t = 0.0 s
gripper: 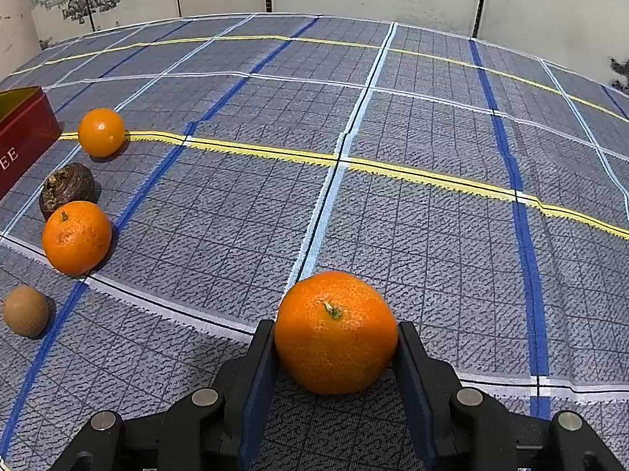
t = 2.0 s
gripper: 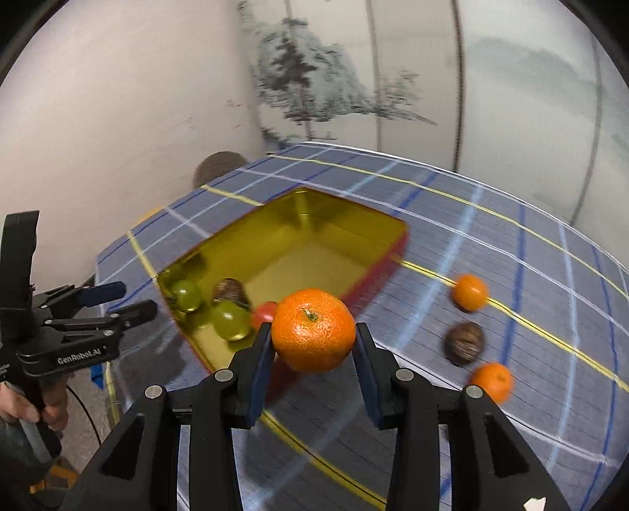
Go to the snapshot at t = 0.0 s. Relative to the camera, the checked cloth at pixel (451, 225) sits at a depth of 166 mm.
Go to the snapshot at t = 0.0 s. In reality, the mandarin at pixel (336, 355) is 40 mm wide.
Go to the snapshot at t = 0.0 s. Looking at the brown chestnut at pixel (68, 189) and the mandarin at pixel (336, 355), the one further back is the brown chestnut.
